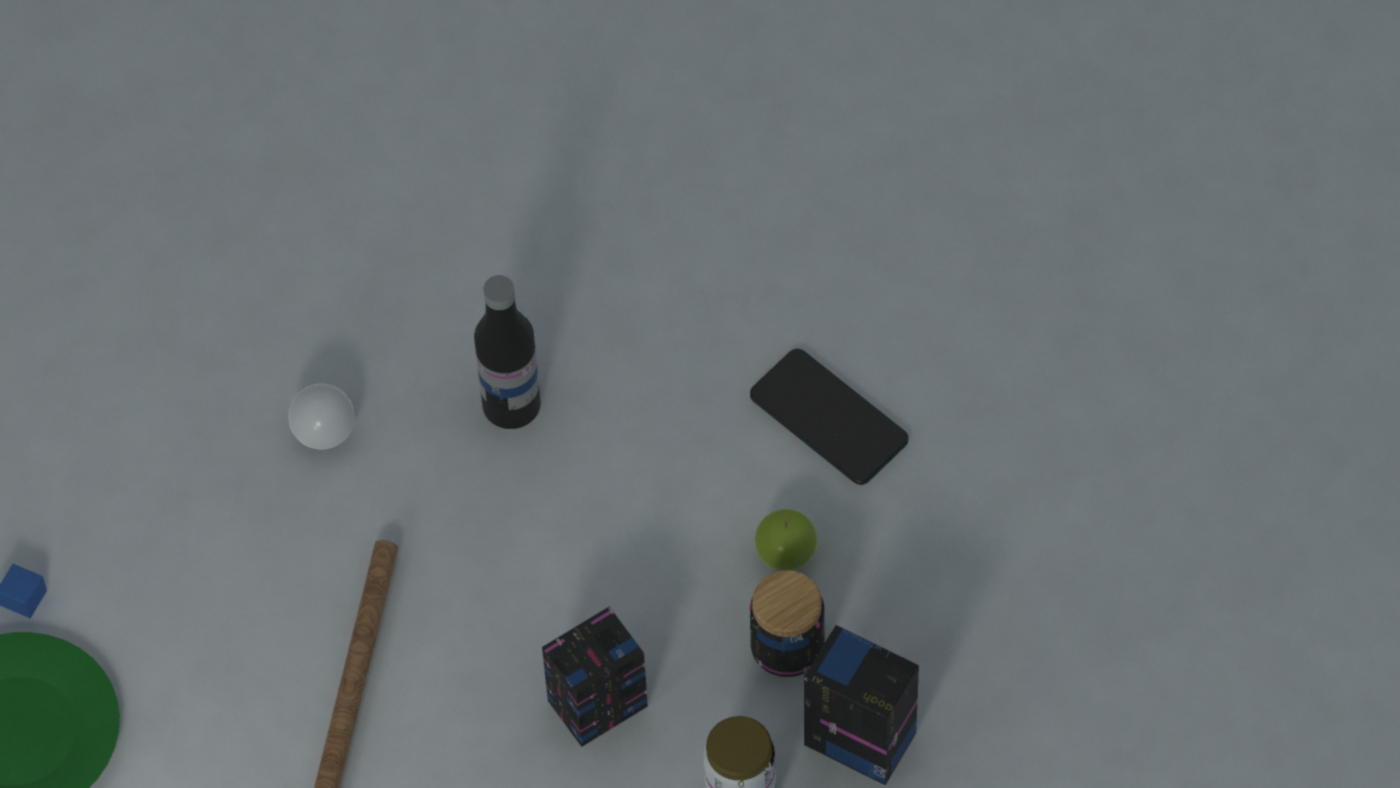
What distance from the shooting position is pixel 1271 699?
4.86m

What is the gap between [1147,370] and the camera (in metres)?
5.04

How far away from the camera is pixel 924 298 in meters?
5.09

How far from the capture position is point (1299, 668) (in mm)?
4871

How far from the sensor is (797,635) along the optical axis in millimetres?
4805

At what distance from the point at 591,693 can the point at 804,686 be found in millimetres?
208

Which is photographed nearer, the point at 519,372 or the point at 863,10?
the point at 519,372

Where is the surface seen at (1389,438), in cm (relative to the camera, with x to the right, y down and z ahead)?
(69.7, 4.5, 499.6)

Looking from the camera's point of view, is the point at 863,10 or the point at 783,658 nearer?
the point at 783,658

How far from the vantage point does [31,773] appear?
15.879 feet

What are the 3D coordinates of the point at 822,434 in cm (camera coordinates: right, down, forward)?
(12.4, 4.1, 500.2)

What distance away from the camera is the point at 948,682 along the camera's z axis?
4872 millimetres

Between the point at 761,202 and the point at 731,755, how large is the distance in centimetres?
69.8

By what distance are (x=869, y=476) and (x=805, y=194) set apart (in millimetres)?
345

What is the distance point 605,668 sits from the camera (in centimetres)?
475.3

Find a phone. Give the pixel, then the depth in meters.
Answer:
[829, 416], 5.012 meters

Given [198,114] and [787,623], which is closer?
[787,623]

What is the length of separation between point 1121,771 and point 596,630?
532 millimetres
